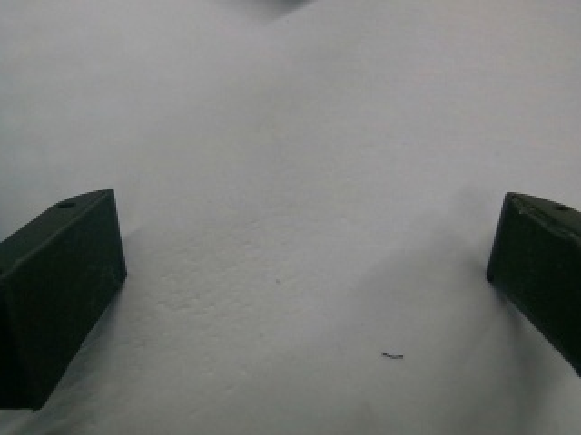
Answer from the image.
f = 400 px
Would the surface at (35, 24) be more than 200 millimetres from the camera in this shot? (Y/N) N
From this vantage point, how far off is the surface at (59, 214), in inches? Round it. About 3 inches
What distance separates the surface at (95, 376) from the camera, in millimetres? About 87 millimetres
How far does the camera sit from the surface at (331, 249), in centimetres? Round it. About 10 centimetres
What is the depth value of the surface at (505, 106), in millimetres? About 124 millimetres
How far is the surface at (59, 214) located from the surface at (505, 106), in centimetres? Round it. About 13 centimetres
